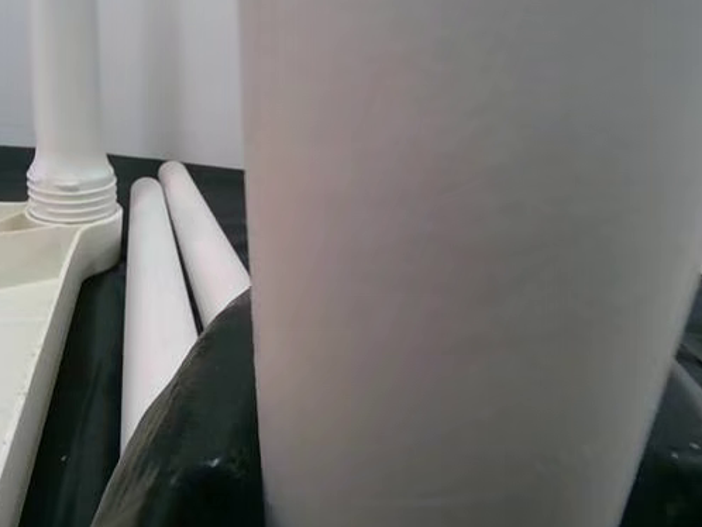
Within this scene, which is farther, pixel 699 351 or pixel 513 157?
pixel 699 351

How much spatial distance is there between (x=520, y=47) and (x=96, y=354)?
0.273 metres

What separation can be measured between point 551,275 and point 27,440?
20.5cm

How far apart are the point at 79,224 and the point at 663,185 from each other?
33.5 centimetres

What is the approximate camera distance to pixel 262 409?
2.30 inches

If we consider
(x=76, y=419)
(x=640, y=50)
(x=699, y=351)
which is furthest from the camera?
(x=699, y=351)

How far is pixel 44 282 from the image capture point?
31.7 cm

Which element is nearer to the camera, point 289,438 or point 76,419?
point 289,438

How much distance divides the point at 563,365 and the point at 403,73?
0.031 meters

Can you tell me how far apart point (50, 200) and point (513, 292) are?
0.330 metres

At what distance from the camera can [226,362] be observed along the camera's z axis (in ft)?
0.215

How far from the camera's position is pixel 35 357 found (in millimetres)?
217

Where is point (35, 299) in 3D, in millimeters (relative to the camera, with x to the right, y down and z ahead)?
(-168, 19, 306)

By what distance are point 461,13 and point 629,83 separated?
1.4 cm

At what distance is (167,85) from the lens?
1.749ft

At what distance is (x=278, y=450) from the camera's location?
0.057 m

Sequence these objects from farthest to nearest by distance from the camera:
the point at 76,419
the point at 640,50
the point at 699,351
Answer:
1. the point at 699,351
2. the point at 76,419
3. the point at 640,50

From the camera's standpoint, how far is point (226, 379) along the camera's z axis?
0.207ft

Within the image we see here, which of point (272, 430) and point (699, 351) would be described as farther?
point (699, 351)

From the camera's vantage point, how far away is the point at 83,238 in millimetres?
325

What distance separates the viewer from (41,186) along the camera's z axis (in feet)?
1.046

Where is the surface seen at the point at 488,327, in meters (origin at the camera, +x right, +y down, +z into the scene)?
(0.012, 0.006, 0.052)

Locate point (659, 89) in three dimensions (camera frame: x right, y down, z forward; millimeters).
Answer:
(25, -14, 45)
